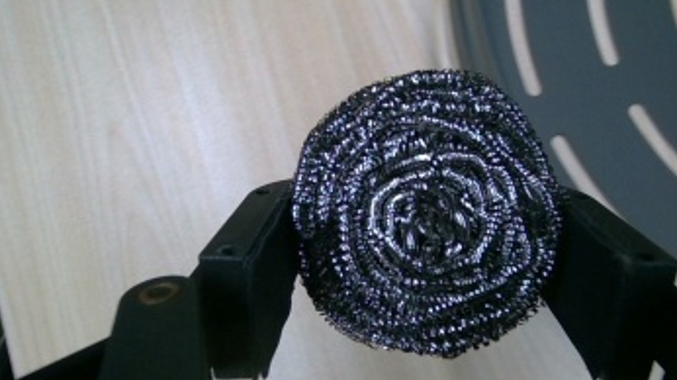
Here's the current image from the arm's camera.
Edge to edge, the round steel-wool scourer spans 4.7 cm.
